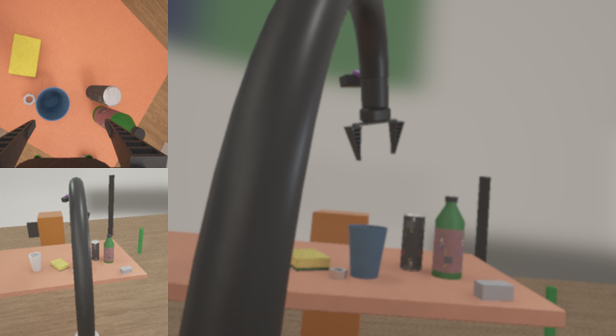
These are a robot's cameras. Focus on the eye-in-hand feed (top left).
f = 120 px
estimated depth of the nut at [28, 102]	14.1 in.
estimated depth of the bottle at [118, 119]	12.9 in.
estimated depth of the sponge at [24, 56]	13.5 in.
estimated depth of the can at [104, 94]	12.4 in.
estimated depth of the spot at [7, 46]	13.9 in.
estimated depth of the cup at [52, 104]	15.6 in.
